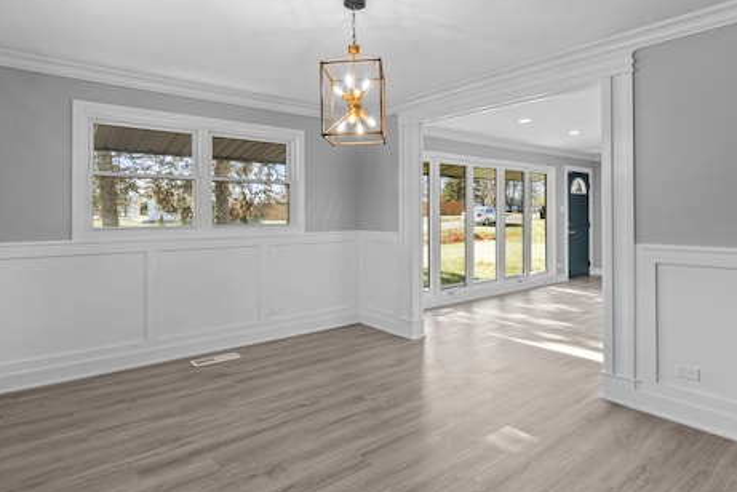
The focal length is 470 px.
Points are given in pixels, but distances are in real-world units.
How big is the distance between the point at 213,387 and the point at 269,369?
1.72ft

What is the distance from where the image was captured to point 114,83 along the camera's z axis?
3976mm

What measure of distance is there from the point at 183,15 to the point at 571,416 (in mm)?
3595

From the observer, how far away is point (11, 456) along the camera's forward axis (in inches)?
107

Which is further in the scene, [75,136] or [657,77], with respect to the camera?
[75,136]

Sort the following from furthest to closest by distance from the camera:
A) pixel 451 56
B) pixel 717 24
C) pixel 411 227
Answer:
pixel 411 227, pixel 451 56, pixel 717 24

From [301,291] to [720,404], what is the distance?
3.74 meters

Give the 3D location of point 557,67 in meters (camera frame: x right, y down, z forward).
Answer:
(1.46, -1.39, 3.56)

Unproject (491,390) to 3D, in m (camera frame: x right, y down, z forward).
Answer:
(0.93, 1.09, 3.65)

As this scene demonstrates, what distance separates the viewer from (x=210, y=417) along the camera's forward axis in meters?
3.21

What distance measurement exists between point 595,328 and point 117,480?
4.93 meters

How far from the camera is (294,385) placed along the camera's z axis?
12.3 ft

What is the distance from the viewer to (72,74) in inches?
148

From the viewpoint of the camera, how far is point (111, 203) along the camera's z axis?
13.5ft

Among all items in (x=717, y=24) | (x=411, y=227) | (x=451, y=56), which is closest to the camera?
(x=717, y=24)

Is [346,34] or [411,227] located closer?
[346,34]

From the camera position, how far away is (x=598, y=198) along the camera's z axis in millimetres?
10195

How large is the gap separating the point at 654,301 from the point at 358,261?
3.25 meters

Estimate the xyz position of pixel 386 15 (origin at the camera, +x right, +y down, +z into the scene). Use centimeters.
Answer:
(11, -143, 282)

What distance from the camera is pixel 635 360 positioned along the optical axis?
3.31 m

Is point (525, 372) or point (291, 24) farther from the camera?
point (525, 372)

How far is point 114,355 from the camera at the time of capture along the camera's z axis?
4.09 m

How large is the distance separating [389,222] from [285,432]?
9.21 ft
